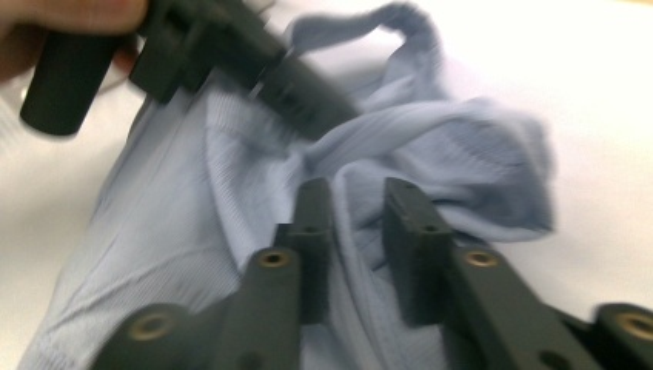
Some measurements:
(1) What depth would a depth sensor at the camera report for the spot at pixel [529, 102]?
Solution: ~21.5 cm
(2) nearer the camera? the spot at pixel [93, 165] or the spot at pixel [604, 188]
Solution: the spot at pixel [604, 188]
(3) Compare the depth of the spot at pixel [495, 218] and the spot at pixel [40, 97]; which is closer to the camera?
Solution: the spot at pixel [495, 218]
(4) The spot at pixel [100, 154] is further than the spot at pixel [582, 279] by how much?
Solution: ~9.7 cm
(5) What distance is there between the spot at pixel [582, 279] and the spot at pixel [40, 97]?
Solution: ~24.9 cm
